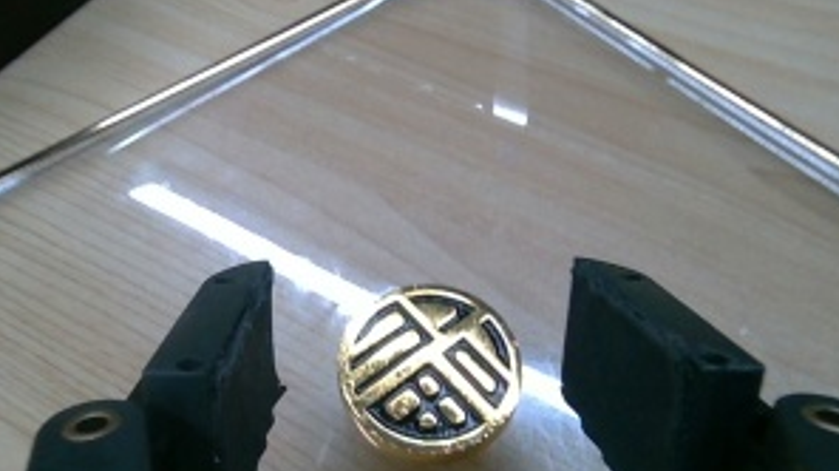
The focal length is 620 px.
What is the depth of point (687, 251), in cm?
15.3
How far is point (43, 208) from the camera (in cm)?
16.9
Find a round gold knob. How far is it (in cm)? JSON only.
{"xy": [429, 350], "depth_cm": 11.0}
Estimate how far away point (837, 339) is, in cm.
13.9
